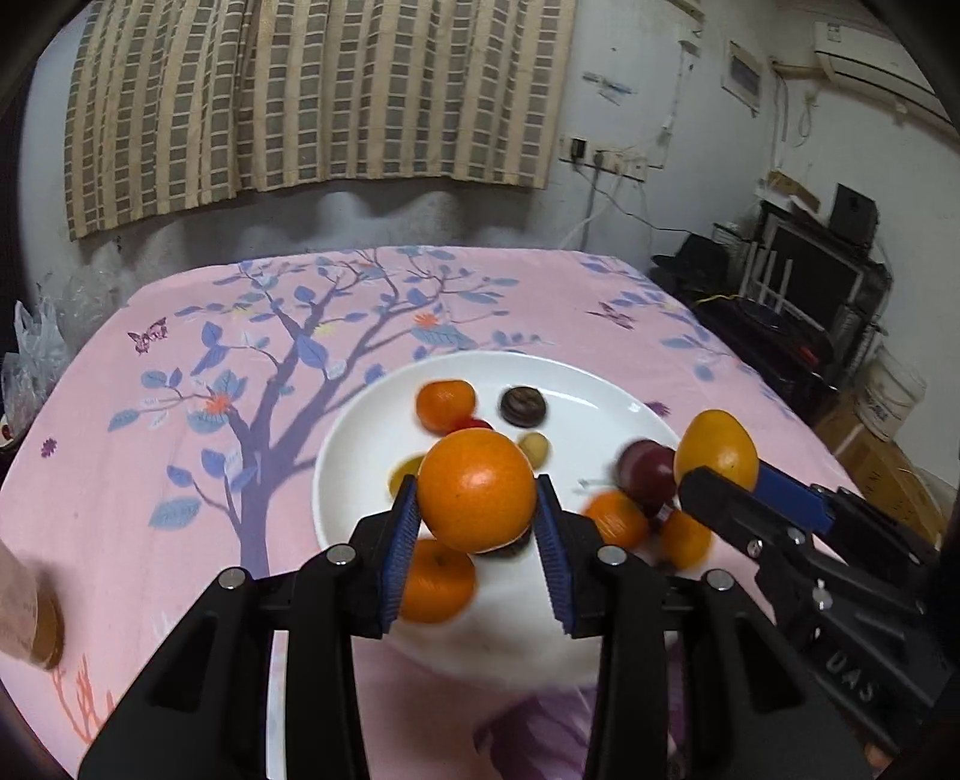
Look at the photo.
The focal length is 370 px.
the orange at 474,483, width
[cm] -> 3.5
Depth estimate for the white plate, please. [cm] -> 15.8
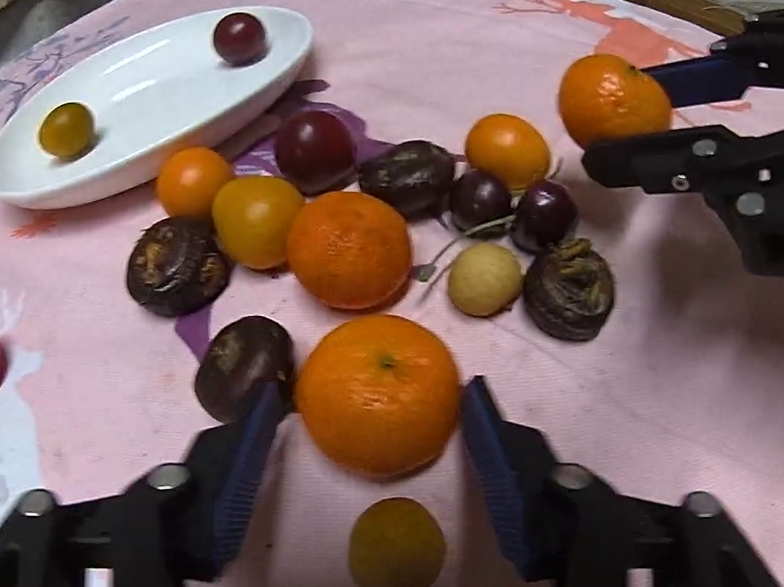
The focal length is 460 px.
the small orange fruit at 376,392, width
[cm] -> 4.2
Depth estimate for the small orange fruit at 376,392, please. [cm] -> 10.9
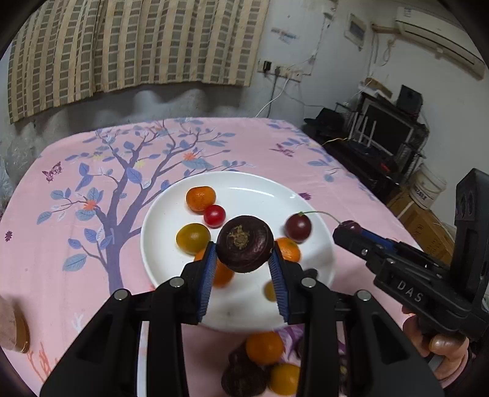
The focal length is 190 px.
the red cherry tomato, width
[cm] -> 2.9
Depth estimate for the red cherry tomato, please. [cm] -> 25.1
